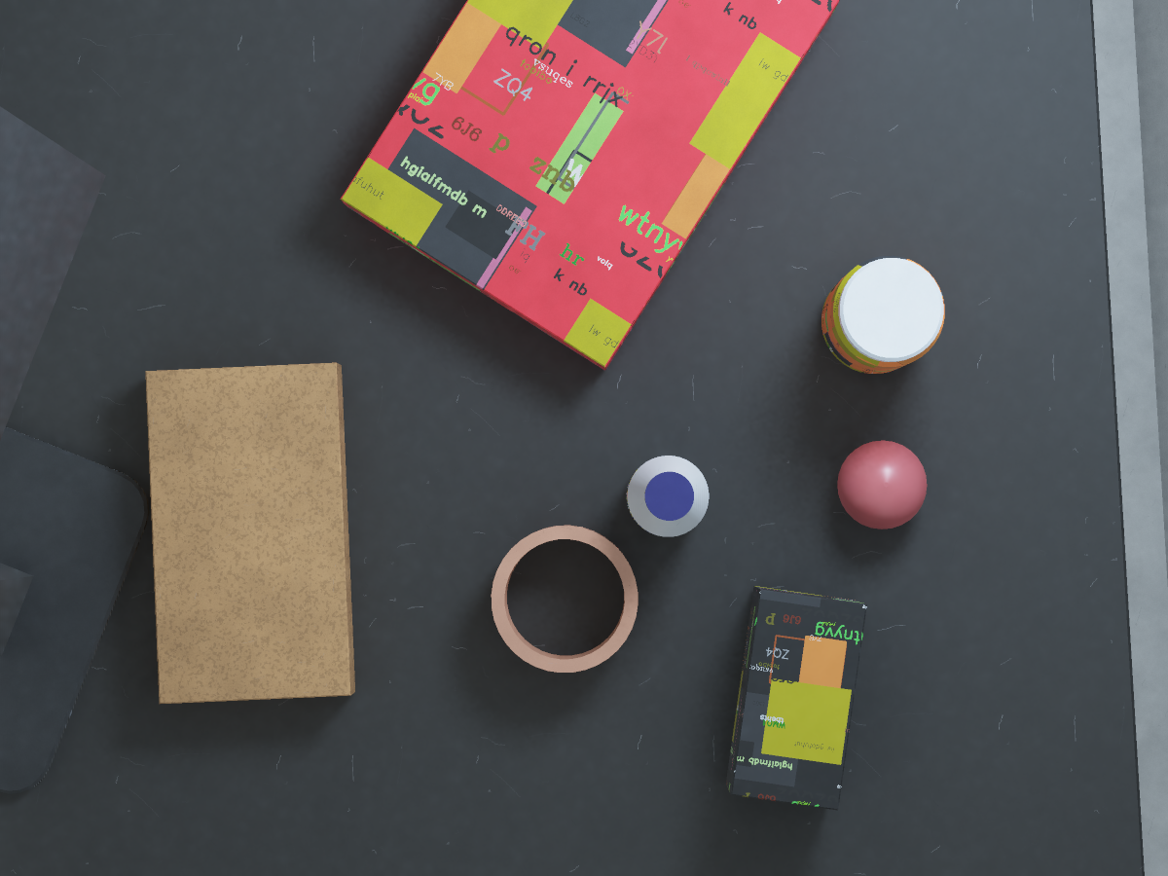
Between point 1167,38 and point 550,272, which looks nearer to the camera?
point 550,272

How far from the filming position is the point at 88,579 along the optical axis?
6.586 ft

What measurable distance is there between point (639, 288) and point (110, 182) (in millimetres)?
355

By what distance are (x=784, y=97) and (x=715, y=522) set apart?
0.279 meters

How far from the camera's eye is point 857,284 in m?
1.890

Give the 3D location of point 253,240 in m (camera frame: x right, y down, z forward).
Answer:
(-0.214, -0.128, 2.021)

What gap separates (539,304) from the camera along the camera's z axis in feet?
6.452

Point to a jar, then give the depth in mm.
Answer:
(883, 314), 1890 mm

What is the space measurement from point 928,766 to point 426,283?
1.477ft

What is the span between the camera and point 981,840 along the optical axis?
79.17 inches

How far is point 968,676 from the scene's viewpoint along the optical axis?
2013mm

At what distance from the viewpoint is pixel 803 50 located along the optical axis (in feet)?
6.460

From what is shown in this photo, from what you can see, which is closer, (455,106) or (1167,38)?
(455,106)

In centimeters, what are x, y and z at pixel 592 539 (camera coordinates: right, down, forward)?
(0.5, 6.4, 196.8)

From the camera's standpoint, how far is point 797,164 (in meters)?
2.020

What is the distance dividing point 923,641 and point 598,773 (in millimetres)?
227

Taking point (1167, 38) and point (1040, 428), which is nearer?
point (1040, 428)

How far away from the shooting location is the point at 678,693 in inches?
79.29

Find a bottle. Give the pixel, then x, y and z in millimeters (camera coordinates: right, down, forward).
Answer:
[668,495], at (51, 35, 1895)
